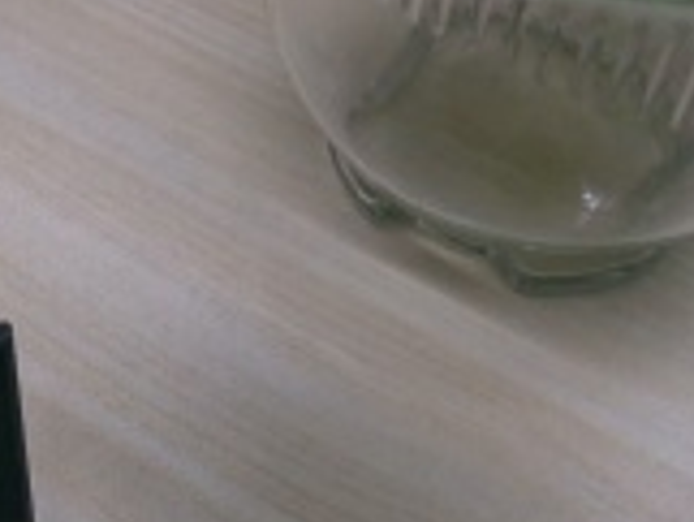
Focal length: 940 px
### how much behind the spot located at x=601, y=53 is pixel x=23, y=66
about 7.1 cm

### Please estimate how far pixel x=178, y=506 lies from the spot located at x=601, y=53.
about 7.0 cm

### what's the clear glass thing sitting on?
it's sitting on a light surface with a wood-grain look.

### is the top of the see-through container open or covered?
open

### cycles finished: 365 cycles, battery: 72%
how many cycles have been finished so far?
365 cycles have been finished.

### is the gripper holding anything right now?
nothing that can be seen

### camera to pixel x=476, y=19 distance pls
about 8.6 cm

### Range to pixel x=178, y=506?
about 11.1 cm

